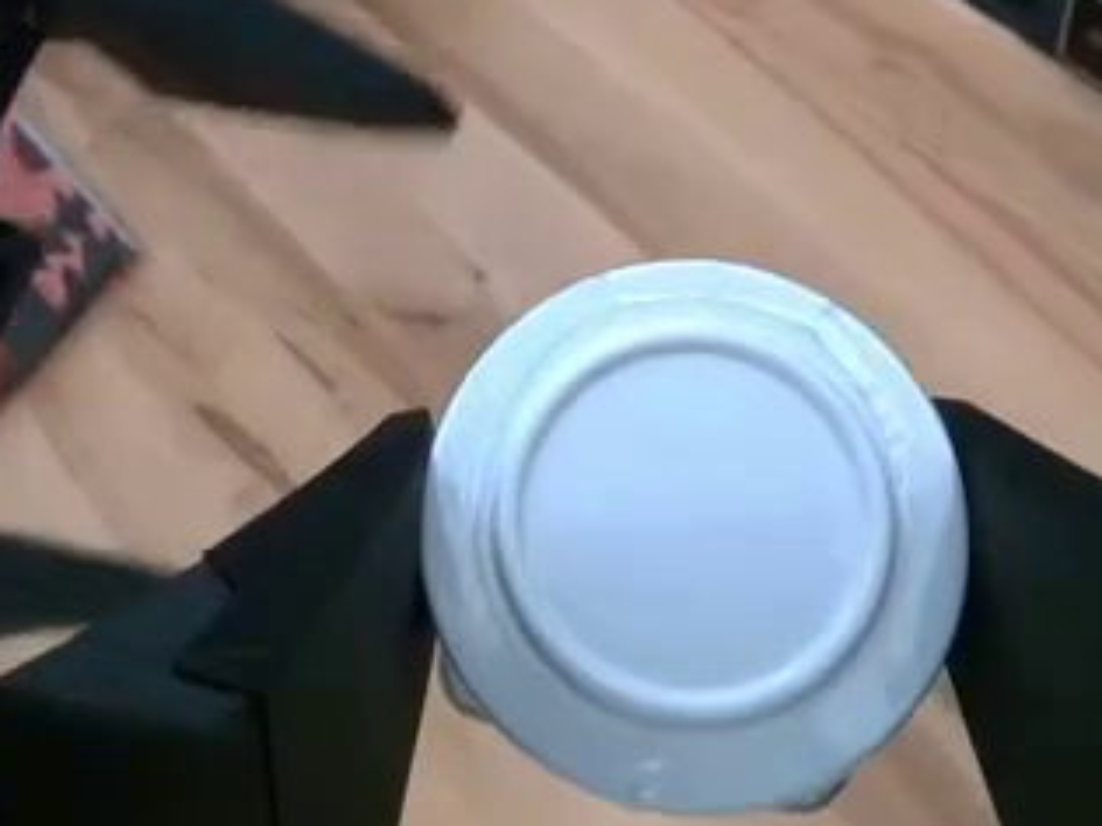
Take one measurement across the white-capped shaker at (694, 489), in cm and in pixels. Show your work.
Physical size ≈ 4.3 cm
Opposite edges: (694, 260), (694, 813)
Apparent size = 813 - 260 = 553 px
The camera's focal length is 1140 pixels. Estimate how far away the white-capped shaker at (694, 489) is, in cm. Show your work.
Distance = focal length · physical size / apparent size = 1140 · 4.3 / 553 = 8.9 cm
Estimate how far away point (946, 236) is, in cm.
37.4
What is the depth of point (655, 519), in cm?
8.9
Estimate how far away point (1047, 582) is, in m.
0.078
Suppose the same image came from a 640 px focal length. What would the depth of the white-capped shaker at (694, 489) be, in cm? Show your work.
Distance = focal length · physical size / apparent size = 640 · 4.3 / 553 = 5.0 cm
